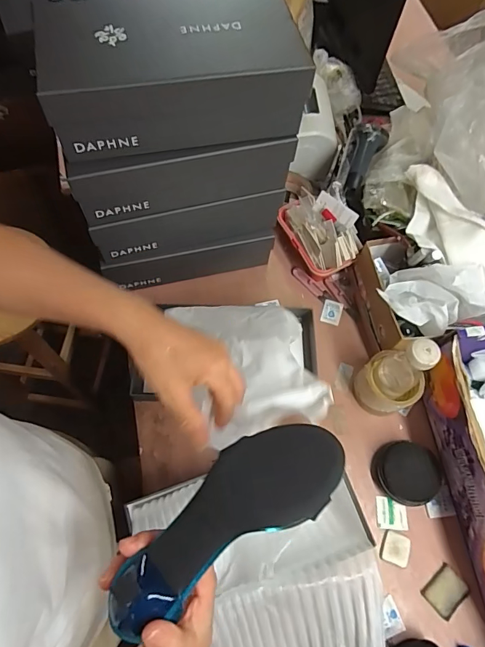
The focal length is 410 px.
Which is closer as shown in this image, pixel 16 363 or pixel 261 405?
pixel 261 405

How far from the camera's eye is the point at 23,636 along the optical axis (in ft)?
0.925

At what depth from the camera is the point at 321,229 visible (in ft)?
2.469

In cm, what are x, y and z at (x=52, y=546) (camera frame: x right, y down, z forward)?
(-16.3, 19.1, 35.4)

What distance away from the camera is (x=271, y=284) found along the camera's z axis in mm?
796

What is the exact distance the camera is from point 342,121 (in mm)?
949

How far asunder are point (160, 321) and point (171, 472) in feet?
1.181

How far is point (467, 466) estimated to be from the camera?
58.5 centimetres

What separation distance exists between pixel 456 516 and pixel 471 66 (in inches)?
28.53

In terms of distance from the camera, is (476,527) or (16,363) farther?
(16,363)

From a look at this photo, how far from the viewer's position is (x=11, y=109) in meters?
1.276

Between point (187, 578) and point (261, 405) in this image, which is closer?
point (187, 578)

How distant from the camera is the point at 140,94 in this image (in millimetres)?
442

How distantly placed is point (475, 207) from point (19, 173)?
1184 mm

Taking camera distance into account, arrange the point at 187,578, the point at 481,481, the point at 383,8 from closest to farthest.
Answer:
the point at 187,578
the point at 481,481
the point at 383,8

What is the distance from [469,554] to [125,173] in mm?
713

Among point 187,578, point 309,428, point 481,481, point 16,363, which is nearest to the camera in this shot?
point 187,578

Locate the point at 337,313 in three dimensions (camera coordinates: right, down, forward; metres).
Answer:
(0.175, -0.019, 0.761)

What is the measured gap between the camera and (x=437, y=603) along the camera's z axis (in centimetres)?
58.2

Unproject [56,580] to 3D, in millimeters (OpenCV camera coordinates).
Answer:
(-158, 218, 351)

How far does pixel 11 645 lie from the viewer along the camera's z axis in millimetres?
266

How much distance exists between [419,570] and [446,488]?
0.128 meters

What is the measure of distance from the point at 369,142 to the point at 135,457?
3.439 ft
